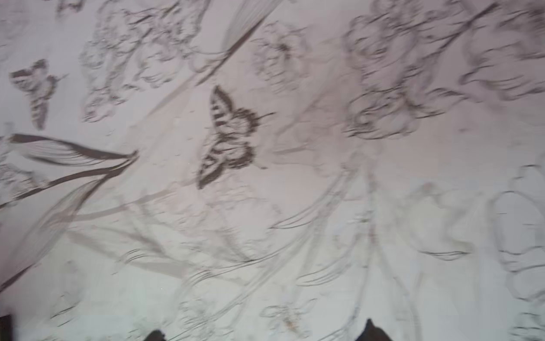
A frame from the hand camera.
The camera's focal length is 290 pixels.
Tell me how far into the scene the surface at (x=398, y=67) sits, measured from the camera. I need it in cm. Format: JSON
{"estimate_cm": 23.1}

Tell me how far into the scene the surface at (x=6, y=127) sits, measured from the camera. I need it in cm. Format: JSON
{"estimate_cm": 35.3}

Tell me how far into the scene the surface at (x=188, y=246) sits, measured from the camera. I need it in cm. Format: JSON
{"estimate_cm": 26.1}

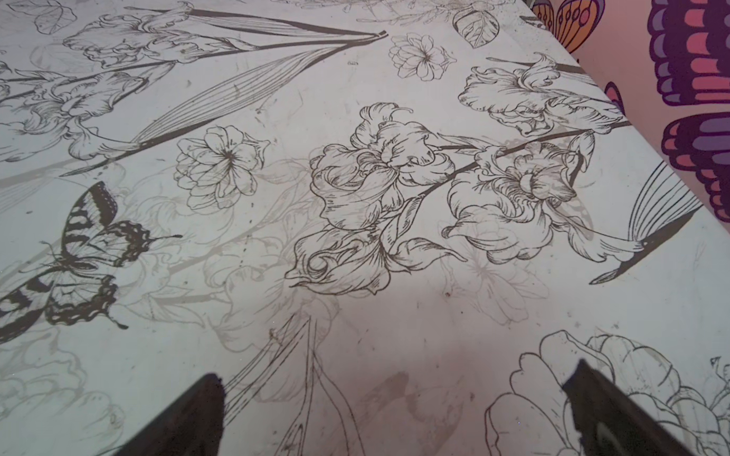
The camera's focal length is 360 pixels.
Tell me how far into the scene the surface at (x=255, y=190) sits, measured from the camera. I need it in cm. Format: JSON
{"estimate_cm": 21.5}

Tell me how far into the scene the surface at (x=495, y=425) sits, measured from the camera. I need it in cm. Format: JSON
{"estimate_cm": 15.3}

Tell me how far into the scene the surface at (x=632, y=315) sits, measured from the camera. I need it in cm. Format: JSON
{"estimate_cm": 17.5}

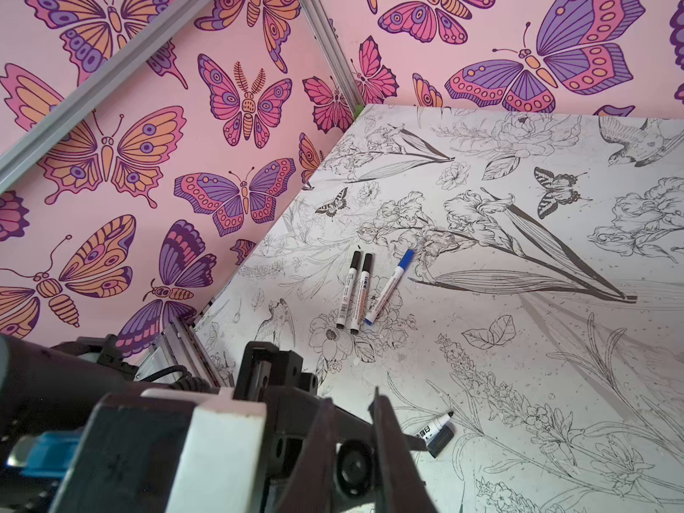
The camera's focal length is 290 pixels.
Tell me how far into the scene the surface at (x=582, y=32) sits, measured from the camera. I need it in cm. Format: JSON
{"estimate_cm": 39.8}

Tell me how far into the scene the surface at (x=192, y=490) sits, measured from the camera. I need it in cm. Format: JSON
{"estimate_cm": 7.8}

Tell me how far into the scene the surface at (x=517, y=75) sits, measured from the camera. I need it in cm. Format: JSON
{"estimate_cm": 49.8}

